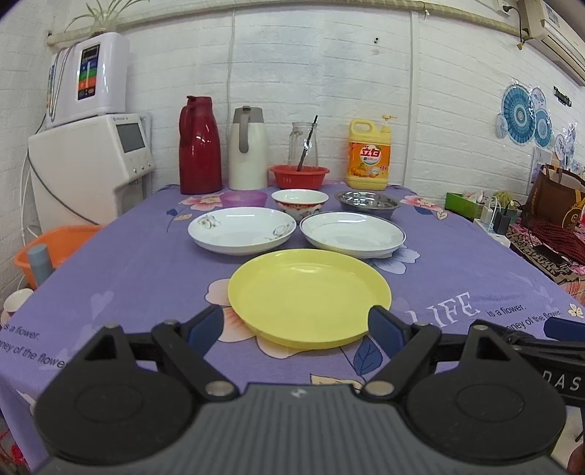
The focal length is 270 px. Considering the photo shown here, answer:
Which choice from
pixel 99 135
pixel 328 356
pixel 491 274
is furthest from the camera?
pixel 99 135

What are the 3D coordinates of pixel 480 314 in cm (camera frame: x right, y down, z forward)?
(22.0, 8.8, 27.4)

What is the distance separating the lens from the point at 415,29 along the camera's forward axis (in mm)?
756

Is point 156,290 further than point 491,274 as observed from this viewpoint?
No

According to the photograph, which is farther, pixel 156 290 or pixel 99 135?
pixel 99 135

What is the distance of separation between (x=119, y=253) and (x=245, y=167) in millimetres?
477

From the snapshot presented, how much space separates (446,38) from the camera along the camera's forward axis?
2.538ft

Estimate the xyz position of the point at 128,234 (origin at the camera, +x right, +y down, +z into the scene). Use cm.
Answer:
(-33.7, -1.6, 45.3)

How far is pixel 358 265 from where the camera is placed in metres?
0.35

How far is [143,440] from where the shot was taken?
0.121 ft

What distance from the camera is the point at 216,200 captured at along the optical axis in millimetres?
682

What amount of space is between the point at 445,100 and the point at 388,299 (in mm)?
1010

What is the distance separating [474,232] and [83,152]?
108.6cm

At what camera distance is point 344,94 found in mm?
859

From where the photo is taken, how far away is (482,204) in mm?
914

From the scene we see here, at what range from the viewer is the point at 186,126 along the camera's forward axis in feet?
2.27

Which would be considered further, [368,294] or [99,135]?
[99,135]

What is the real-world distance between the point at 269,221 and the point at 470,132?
101.3 cm

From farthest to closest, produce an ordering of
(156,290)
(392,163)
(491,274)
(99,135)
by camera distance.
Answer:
(392,163) → (99,135) → (491,274) → (156,290)

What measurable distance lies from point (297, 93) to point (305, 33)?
240 millimetres

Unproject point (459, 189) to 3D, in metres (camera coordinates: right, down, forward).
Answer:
(0.697, -0.239, 1.052)

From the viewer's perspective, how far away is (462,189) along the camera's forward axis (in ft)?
3.46

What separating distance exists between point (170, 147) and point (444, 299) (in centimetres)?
94.3
